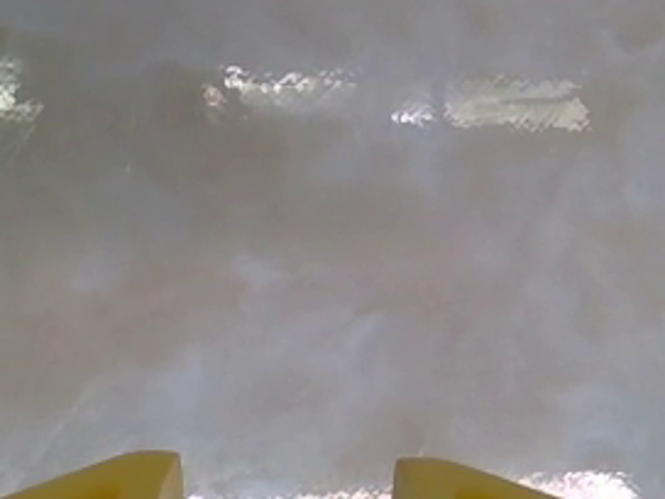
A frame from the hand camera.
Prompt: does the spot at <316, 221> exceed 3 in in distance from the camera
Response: Yes

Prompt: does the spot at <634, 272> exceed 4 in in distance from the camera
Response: Yes

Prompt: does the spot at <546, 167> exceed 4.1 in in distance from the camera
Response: Yes

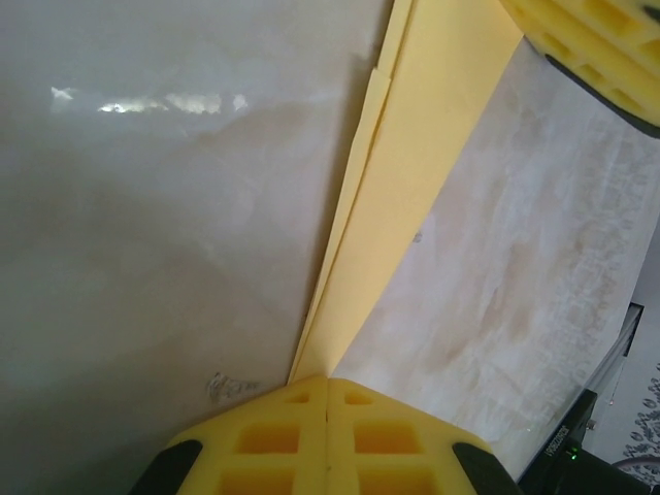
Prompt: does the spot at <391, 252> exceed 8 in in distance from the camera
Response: No

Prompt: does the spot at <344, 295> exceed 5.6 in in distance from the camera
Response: No

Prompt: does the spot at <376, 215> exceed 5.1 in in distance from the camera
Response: No

